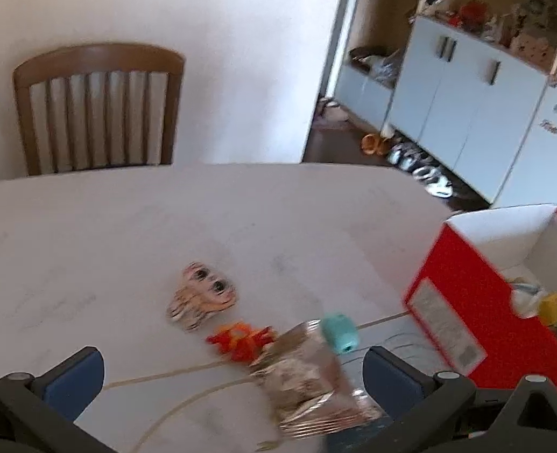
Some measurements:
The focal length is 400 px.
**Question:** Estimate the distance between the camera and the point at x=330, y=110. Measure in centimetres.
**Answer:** About 285.7 centimeters.

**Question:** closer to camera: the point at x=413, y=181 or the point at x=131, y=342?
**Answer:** The point at x=131, y=342.

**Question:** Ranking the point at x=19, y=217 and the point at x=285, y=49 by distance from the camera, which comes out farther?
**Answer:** The point at x=285, y=49.

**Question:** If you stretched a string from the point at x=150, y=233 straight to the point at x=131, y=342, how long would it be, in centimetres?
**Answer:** About 13.7 centimeters.

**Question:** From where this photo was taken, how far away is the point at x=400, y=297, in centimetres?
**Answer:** About 40.9 centimeters.

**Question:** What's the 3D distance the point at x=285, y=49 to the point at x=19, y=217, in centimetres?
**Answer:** About 101.9 centimeters.

